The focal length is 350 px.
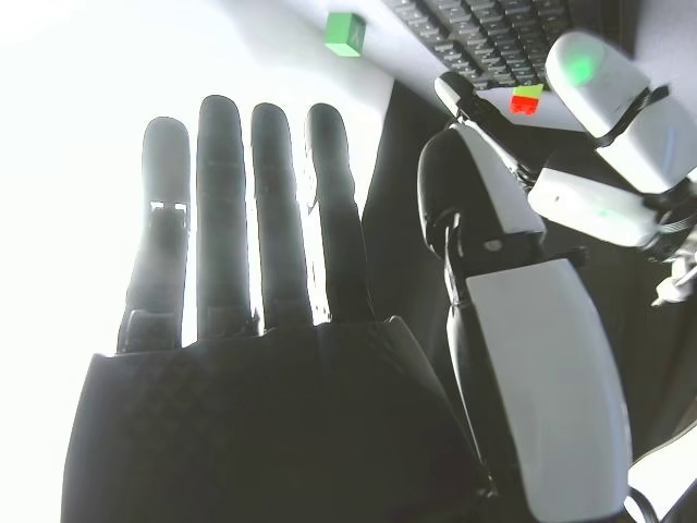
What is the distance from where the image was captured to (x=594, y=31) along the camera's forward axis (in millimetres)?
230

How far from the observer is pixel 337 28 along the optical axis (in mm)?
348

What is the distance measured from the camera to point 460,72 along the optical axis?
0.324 meters

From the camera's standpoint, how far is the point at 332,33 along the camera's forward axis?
35.1cm

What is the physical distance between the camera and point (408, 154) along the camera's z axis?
609 mm

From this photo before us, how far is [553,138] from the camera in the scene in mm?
573
